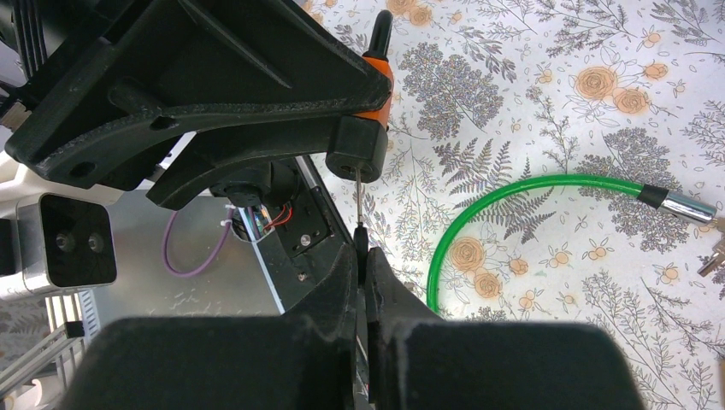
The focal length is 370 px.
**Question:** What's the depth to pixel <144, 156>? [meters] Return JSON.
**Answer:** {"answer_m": 0.165}

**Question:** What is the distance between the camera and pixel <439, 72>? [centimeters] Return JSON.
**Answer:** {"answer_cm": 47.7}

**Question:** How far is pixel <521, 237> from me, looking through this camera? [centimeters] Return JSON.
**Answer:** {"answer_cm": 40.6}

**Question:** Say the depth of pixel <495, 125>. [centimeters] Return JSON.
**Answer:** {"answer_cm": 43.9}

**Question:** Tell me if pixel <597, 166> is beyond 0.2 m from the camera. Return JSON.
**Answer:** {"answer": true}

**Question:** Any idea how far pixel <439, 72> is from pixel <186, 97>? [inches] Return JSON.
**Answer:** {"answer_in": 15.9}

